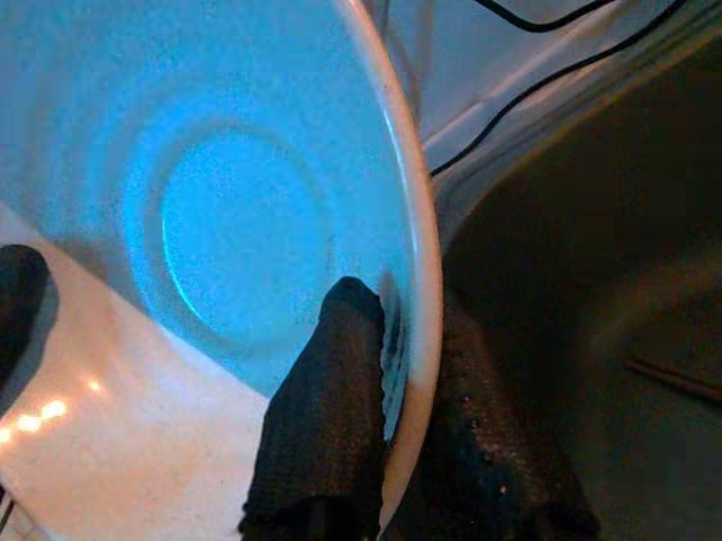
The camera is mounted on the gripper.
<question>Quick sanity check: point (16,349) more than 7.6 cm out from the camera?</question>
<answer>Yep.</answer>
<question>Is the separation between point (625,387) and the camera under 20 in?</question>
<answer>Yep.</answer>
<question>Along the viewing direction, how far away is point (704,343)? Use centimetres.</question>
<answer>33.9 cm.</answer>
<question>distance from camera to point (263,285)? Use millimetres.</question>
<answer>137 mm.</answer>
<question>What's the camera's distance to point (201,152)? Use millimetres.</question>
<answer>134 mm.</answer>
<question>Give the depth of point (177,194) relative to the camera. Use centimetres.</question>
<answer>14.5 cm.</answer>
